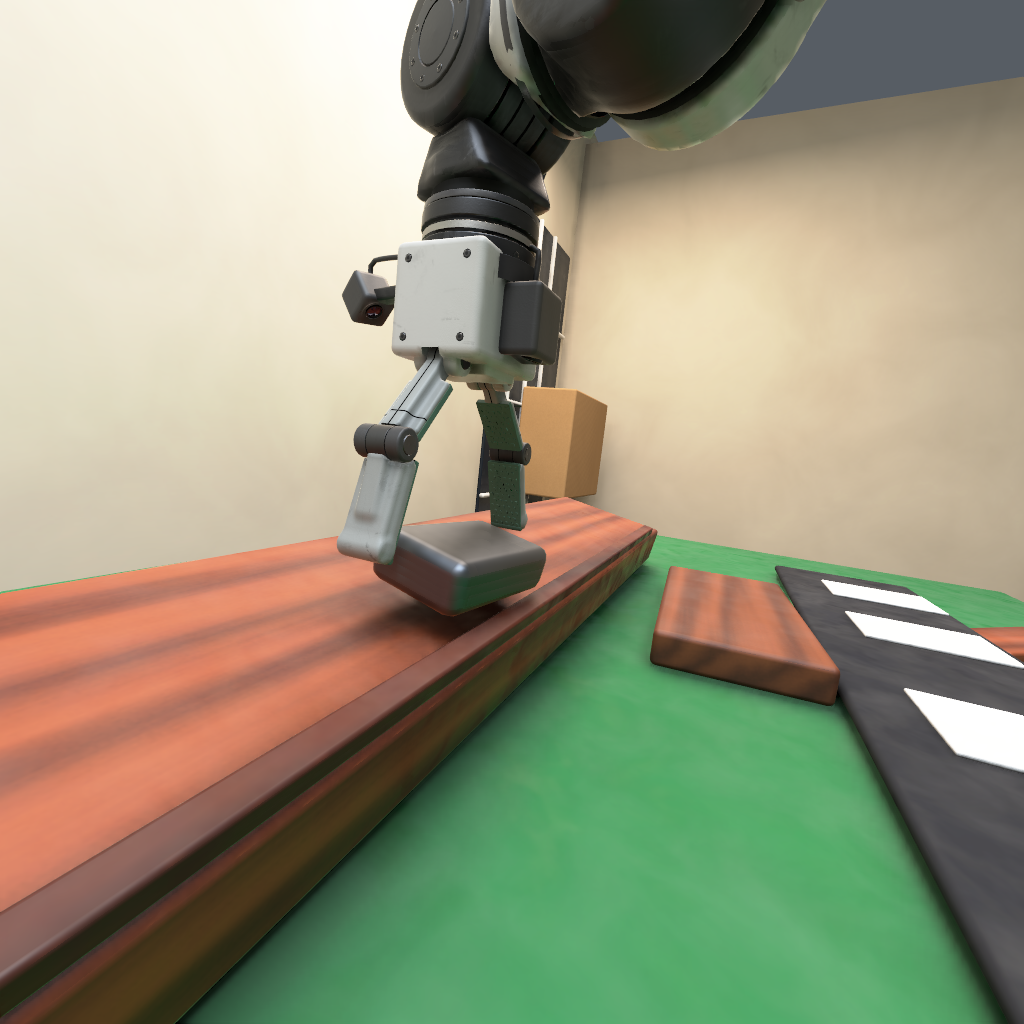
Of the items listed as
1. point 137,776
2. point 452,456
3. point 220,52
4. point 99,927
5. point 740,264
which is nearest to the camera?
point 99,927

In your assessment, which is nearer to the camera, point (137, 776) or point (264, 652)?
point (137, 776)

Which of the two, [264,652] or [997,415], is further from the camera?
[997,415]

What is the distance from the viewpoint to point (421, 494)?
1.465 metres

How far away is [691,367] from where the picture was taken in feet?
6.879

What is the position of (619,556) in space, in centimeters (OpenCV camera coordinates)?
(11.3, 4.7, 51.9)

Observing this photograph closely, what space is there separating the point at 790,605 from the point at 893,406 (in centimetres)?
178.5

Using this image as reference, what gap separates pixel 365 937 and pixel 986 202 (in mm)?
2533

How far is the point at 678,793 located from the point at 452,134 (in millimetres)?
343

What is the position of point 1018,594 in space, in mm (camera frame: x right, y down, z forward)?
(1749, 285, 1713)

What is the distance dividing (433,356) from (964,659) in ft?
1.732

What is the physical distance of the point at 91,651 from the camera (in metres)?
0.177

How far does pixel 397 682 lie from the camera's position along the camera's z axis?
0.194 m

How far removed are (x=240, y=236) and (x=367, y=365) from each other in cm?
37.1

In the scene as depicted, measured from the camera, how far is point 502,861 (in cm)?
19.3

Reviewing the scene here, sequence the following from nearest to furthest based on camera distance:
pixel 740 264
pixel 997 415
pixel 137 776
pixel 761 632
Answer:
1. pixel 137 776
2. pixel 761 632
3. pixel 997 415
4. pixel 740 264

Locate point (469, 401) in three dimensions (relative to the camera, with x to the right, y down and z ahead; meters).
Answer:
(-0.140, -0.364, 1.634)

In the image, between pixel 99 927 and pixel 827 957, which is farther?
pixel 827 957

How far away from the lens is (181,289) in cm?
78.3

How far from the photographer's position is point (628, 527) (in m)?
0.711

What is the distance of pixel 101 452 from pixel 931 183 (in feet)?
8.289

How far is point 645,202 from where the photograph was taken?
2126 millimetres

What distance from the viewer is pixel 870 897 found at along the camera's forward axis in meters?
0.195
